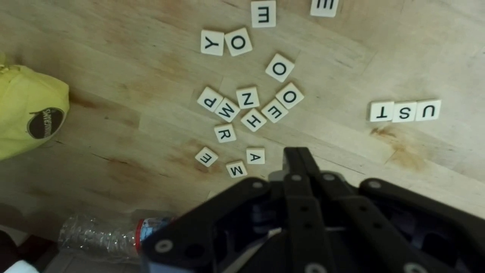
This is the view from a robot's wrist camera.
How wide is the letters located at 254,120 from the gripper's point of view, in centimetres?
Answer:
1.9
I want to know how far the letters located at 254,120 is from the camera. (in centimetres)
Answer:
26.4
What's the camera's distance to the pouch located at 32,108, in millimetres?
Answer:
235
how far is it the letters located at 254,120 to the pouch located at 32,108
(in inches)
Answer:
7.5
